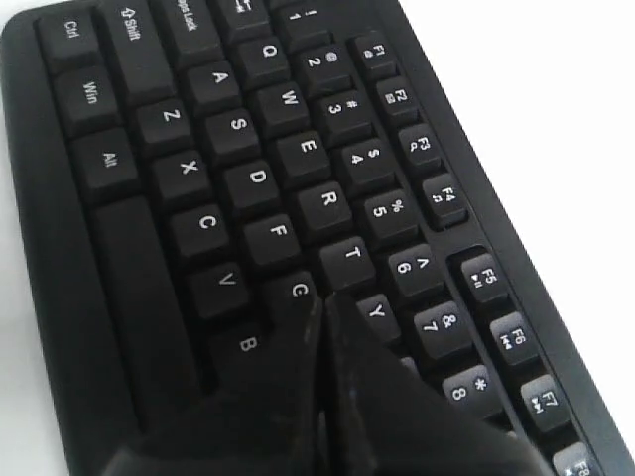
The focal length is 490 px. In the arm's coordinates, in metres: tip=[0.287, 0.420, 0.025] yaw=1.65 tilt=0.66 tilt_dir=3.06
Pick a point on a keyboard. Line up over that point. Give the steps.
Keyboard: at (236, 159)
Going straight down, the gripper lands at: (312, 356)
Offset right in the image ≈ -0.024 m
Offset up in the image ≈ 0.060 m
Image right, in the arm's axes = (cos(yaw), sin(yaw)) = (cos(1.65), sin(1.65)) = (-0.079, 0.997)
Image up, in the arm's axes = (-sin(yaw), cos(yaw)) = (-0.997, -0.079)
Move = offset right * image right + offset up * image up = -0.024 * (-0.079, 0.997) + 0.060 * (-0.997, -0.079) = (-0.058, -0.029) m
New position = tip + move = (0.287, 0.420) + (-0.058, -0.029) = (0.229, 0.391) m
Distance to move = sqrt((-0.058)^2 + (-0.029)^2) = 0.065 m
Lined up before the move (within 0.02 m)? 0.065 >= 0.02, so no
